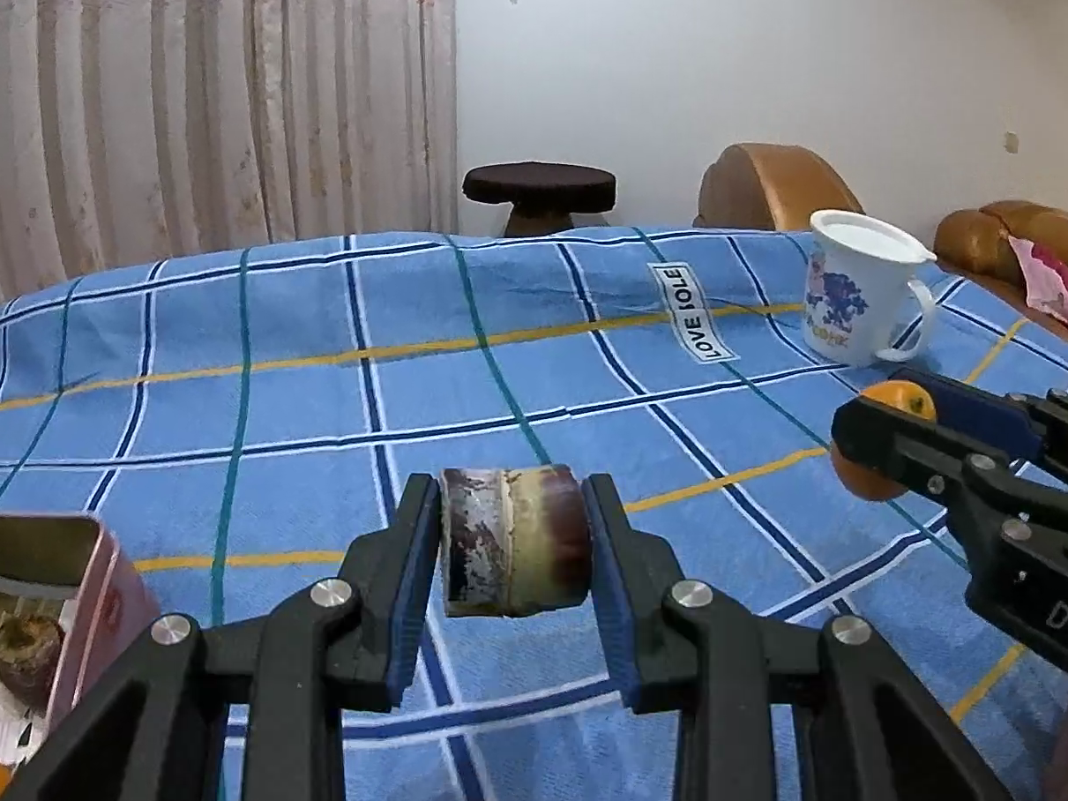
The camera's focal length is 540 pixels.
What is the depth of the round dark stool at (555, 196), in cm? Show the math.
Real size ≈ 53.6 cm
Opposite edges: (480, 203), (616, 191)
Size in pixels = √((616 - 480)² + (203 - 191)²) = 137 px
Depth = focal length · real size / size in pixels = 540 · 53.6 / 137 = 211.3 cm
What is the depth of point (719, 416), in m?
0.294
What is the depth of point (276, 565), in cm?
19.5
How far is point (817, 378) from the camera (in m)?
0.333
